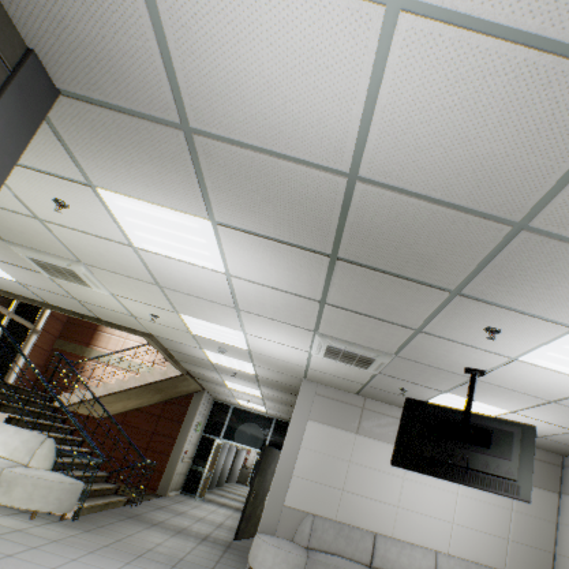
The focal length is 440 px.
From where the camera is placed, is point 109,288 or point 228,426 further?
point 228,426

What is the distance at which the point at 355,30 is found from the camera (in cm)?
179

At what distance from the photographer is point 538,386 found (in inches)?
182

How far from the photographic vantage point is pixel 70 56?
2.48 metres

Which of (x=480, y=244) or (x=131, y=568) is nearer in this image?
(x=480, y=244)

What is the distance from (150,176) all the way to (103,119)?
0.51m

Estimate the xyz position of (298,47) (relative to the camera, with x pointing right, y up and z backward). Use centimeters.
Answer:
(7, 99, -194)

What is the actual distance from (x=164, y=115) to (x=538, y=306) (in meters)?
2.85

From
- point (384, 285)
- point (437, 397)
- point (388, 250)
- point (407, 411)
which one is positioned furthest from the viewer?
point (437, 397)

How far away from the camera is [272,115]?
7.70 feet

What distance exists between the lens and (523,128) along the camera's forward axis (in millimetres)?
1892

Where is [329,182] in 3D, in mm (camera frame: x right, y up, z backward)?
(283, 598, -2664)

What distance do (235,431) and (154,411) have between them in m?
3.06

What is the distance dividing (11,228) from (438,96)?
5.03 m

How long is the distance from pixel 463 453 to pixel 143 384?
8.74m

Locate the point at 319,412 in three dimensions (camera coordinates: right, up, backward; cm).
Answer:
(68, -238, -780)

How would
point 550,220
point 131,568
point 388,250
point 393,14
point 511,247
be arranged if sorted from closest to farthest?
point 393,14 < point 550,220 < point 511,247 < point 388,250 < point 131,568

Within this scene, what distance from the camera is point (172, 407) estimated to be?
13.7m

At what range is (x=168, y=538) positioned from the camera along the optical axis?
7582 millimetres

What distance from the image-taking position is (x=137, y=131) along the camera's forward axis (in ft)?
9.39

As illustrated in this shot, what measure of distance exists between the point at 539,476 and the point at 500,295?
617 cm

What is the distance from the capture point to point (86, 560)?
5.30 metres

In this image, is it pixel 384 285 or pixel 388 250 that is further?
pixel 384 285
